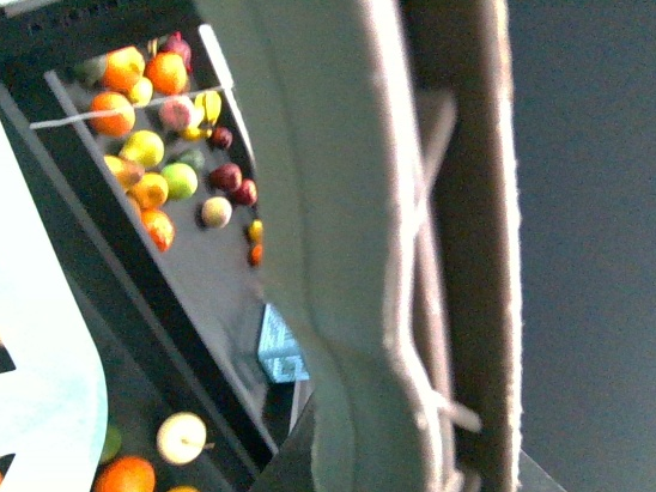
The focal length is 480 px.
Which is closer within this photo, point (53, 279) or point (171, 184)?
point (53, 279)

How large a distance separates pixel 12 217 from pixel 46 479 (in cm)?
11.5

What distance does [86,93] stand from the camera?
0.842 m

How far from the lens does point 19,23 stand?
1.815ft

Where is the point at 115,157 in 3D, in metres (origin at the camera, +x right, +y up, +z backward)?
(-0.404, 0.169, -0.907)

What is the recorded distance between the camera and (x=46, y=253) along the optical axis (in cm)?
20.5

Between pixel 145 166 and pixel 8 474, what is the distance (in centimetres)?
80.7

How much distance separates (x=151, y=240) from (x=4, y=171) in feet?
2.271

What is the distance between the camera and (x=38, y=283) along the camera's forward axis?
0.690ft

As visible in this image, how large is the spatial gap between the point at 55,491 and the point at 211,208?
1069 mm

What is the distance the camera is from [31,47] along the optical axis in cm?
56.8

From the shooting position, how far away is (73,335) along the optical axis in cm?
22.3

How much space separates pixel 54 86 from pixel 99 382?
599mm

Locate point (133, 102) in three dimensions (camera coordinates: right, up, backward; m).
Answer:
(-0.390, 0.288, -0.952)

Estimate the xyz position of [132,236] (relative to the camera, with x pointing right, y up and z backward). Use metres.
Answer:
(-0.330, 0.016, -0.809)

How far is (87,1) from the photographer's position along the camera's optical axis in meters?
0.537

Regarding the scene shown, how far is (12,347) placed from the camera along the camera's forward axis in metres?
0.216

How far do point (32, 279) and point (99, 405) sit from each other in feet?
0.222

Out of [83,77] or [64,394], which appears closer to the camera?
[64,394]

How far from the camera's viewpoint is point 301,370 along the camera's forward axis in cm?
8.3
